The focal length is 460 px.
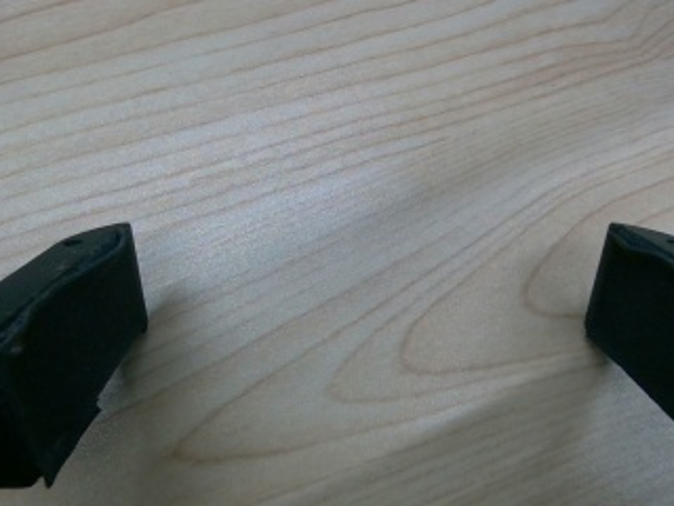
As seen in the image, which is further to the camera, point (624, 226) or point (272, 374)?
point (272, 374)

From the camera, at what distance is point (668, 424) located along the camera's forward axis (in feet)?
0.415

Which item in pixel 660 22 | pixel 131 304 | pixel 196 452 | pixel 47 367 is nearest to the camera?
pixel 47 367

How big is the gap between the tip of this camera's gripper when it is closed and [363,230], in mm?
25

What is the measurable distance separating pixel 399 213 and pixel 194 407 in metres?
0.078

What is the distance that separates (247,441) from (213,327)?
3.1cm

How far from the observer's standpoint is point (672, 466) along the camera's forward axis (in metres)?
0.124

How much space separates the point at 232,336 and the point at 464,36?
0.123m

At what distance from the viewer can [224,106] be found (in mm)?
141

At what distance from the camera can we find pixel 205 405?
119 millimetres

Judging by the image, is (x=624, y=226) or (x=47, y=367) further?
(x=624, y=226)

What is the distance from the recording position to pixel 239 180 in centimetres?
13.5

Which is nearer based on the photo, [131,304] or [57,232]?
[131,304]

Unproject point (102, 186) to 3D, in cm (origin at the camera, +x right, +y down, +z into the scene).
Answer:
(-6.8, -1.9, 13.2)

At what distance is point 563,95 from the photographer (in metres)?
0.151

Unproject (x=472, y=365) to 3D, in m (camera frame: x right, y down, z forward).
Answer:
(0.038, 0.031, 0.127)

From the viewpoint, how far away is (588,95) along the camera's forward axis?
151 mm

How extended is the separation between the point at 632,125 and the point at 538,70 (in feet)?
0.116

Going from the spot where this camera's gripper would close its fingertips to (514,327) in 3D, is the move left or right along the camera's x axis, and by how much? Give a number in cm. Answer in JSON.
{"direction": "right", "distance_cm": 4.1}

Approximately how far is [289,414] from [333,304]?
0.031m

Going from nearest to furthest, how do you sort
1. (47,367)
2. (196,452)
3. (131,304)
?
1. (47,367)
2. (131,304)
3. (196,452)

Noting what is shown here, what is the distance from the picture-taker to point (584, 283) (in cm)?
13.5

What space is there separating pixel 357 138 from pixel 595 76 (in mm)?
85

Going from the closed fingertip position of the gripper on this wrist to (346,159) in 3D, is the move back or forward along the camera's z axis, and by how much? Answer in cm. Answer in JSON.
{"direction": "forward", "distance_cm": 2.7}

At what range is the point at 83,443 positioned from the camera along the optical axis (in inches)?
4.51

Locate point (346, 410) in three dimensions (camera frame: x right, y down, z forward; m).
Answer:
(0.002, 0.042, 0.121)

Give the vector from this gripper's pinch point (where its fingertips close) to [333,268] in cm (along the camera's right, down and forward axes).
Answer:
(-1.1, -0.2, 1.8)
